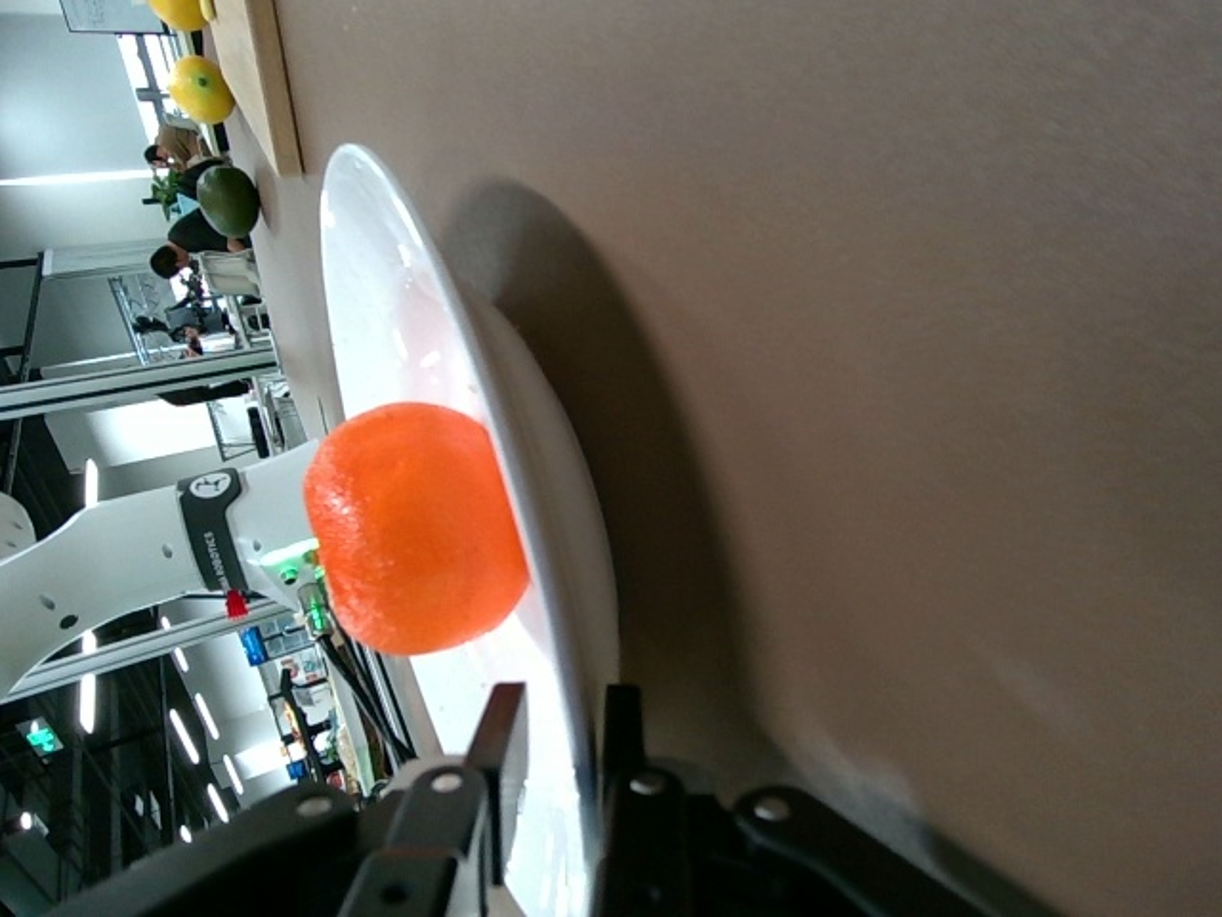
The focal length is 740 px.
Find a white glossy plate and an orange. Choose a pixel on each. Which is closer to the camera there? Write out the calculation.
White glossy plate: pixel (413, 342), depth: about 23.5 cm
Orange: pixel (409, 514), depth: about 17.1 cm
Comparison: 17.1 < 23.5
Closer: orange
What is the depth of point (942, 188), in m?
0.08
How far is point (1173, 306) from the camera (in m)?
0.06
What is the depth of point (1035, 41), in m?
0.07
